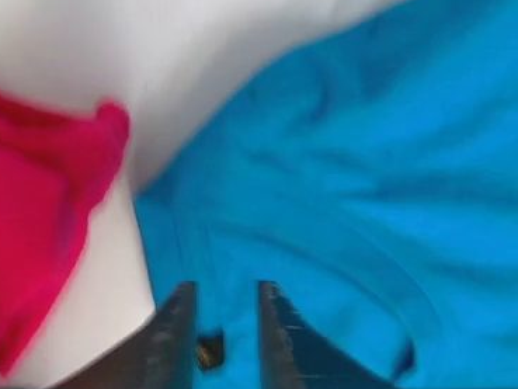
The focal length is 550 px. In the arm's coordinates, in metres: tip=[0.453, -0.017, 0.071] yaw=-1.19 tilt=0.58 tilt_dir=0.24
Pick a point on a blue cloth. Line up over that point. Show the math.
Blue cloth: pixel (445, 174)
Going straight down, the gripper lands at: (211, 231)
Error right in the picture ≈ 0.087 m
Error up in the picture ≈ 0.019 m
Picture right, in the arm's axes = (cos(yaw), sin(yaw)) = (cos(-1.19), sin(-1.19)) = (0.372, -0.928)
Picture up, in the arm's axes = (-sin(yaw), cos(yaw)) = (0.928, 0.372)
Move = error right × picture right + error up × picture up = 0.087 × (0.372, -0.928) + 0.019 × (0.928, 0.372) = (0.050, -0.074) m
New position = tip + move = (0.453, -0.017) + (0.050, -0.074) = (0.503, -0.091) m
Distance to move = √(0.050² + (-0.074)²) = 0.089 m
Lined up to begin with (within 0.02 m)? 0.089 ≥ 0.02, so no
